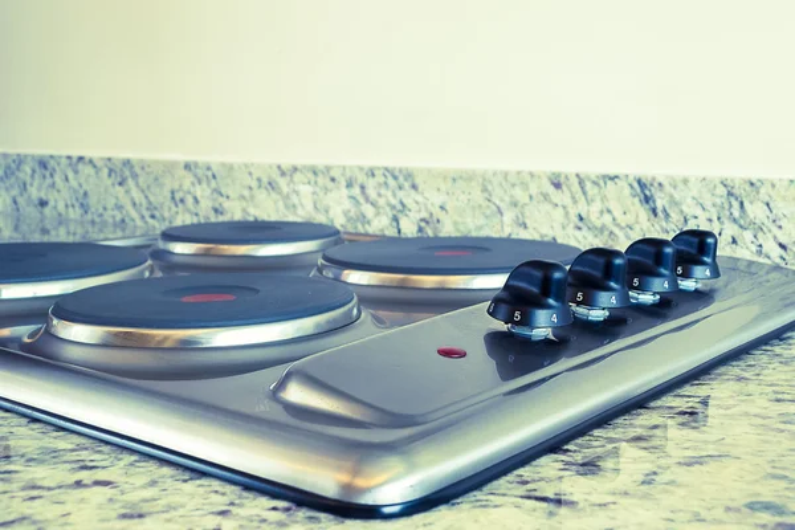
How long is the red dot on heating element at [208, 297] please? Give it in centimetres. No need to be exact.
3cm
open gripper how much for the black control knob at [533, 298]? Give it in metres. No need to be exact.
0.04m
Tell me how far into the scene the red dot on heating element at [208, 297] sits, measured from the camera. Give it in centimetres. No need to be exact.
82cm
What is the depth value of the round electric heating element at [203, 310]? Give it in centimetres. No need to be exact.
77cm
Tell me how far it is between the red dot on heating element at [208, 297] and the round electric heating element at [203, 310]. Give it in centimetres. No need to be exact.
5cm
